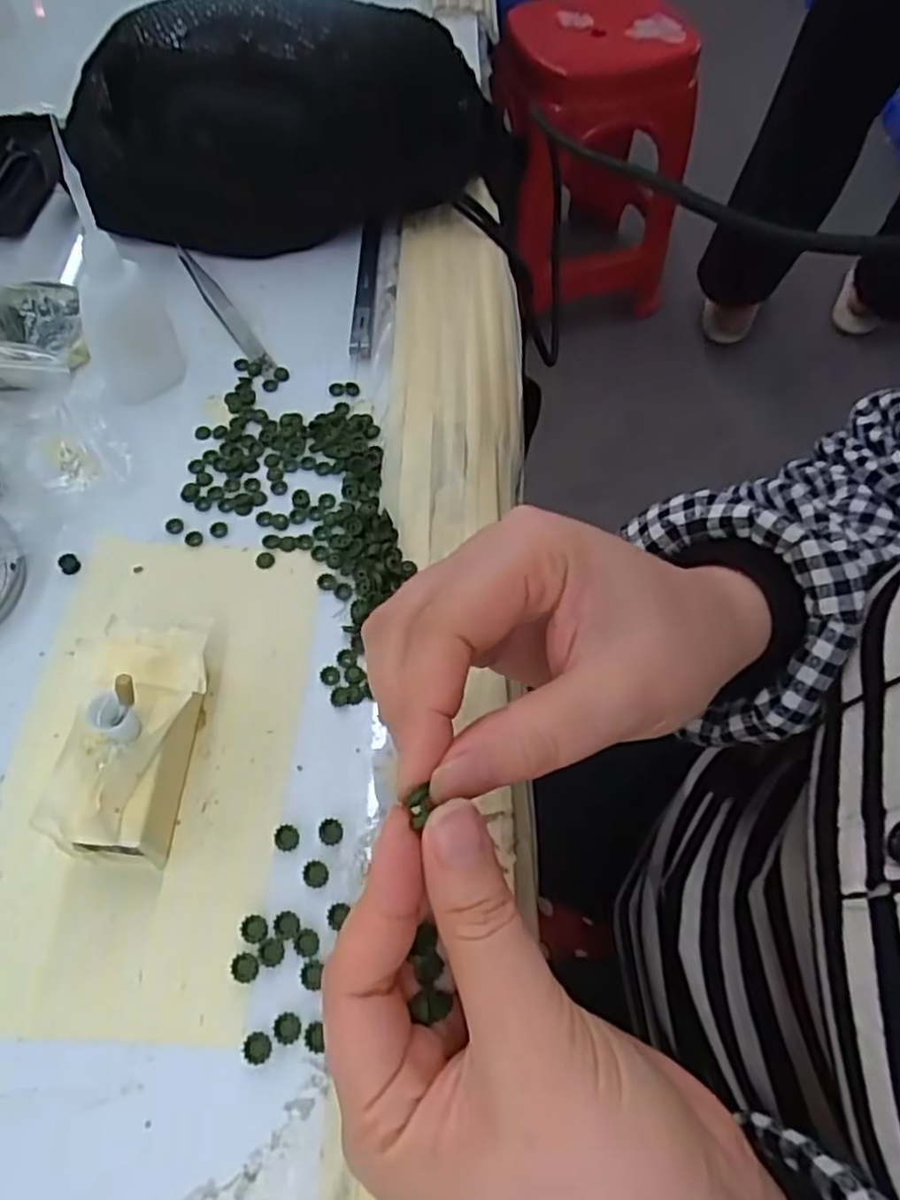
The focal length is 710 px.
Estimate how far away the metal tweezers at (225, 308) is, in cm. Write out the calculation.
Opposite edges: (178, 247), (268, 370)
True size across the view ≈ 8.7 cm
Size in the image = √((268 − 178)² + (370 − 247)²) = 152 px
Distance = focal length × true size / size in the image = 710 × 8.7 / 152 = 40.6 cm
